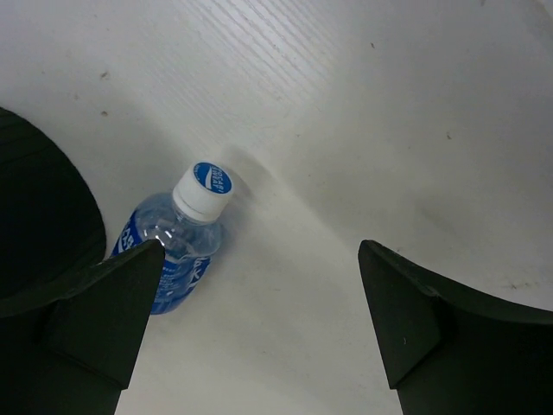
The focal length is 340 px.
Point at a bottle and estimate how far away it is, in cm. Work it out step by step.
Pixel: (179, 218)
Endpoints: (135, 210), (212, 256)
Size in pixels = √((212 − 135)² + (256 − 210)²) = 90 px
Actual size ≈ 5.5 cm
Distance = focal length × actual size / size in pixels = 340 × 5.5 / 90 = 20.8 cm
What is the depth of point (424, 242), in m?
0.200
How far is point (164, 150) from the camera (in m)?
0.231
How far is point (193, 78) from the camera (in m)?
0.198
